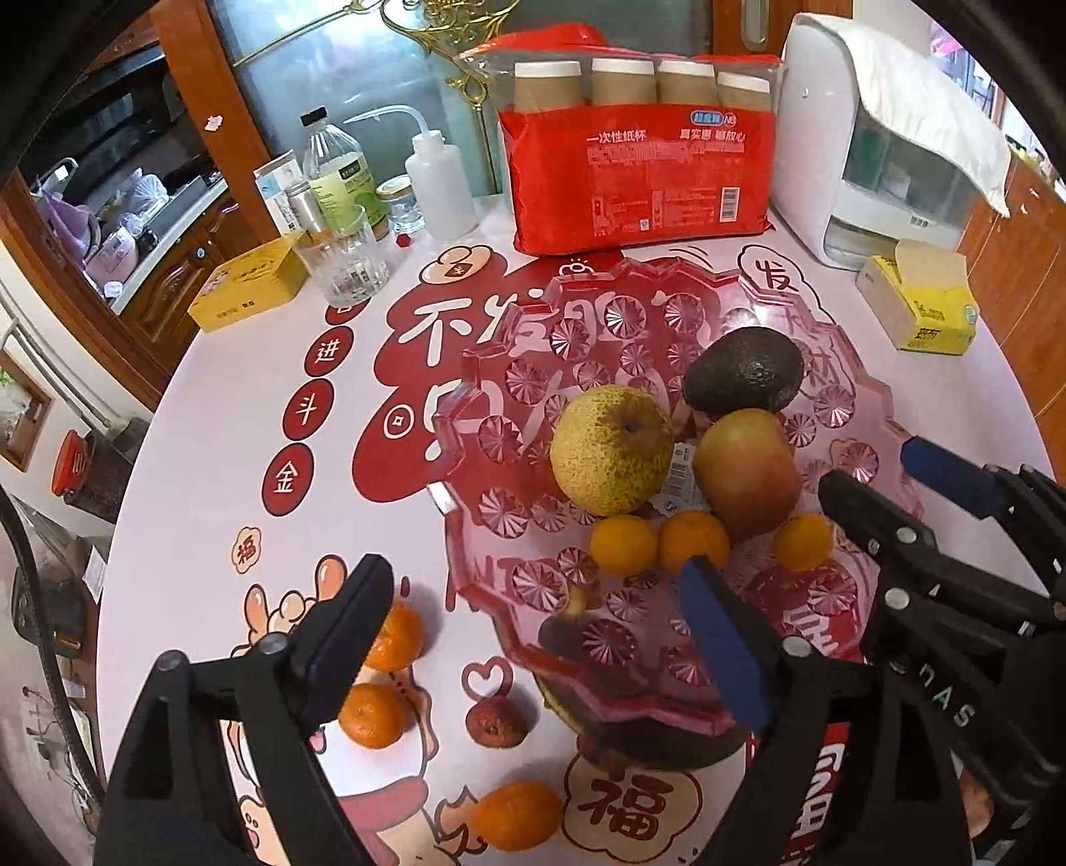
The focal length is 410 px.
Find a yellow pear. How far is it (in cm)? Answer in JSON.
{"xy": [610, 449], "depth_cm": 19.0}
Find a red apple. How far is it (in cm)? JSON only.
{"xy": [745, 474], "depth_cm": 18.3}
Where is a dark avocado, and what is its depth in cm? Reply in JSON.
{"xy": [743, 369], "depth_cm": 20.9}
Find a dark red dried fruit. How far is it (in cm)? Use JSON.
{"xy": [496, 723], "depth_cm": 17.1}
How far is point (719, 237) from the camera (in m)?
0.37
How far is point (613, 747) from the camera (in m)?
0.14
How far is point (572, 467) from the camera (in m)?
0.20
